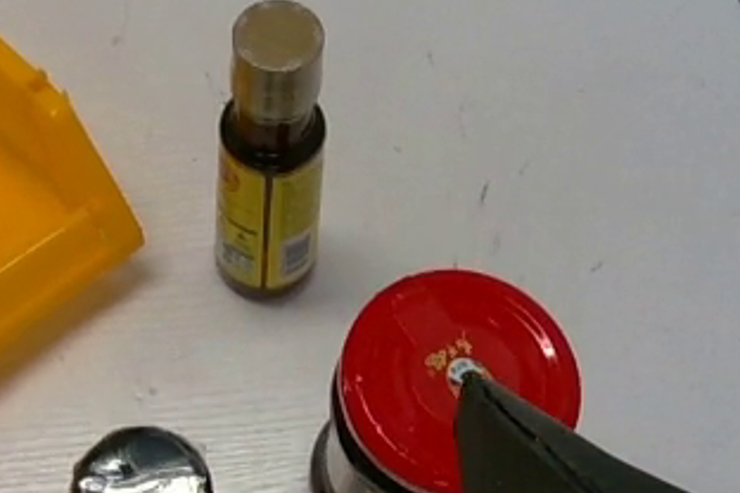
What is the Euclidean distance between the red-lidded jar at [442, 328] and the slim bottle at [273, 129], in cm? A rough figure will do.

9 cm

What would you say the width of the slim bottle at [273, 129] is, in cm? A rough figure will do.

3 cm

I'd like to know which is nearer the camera: the red-lidded jar or the slim bottle at [273, 129].

the red-lidded jar

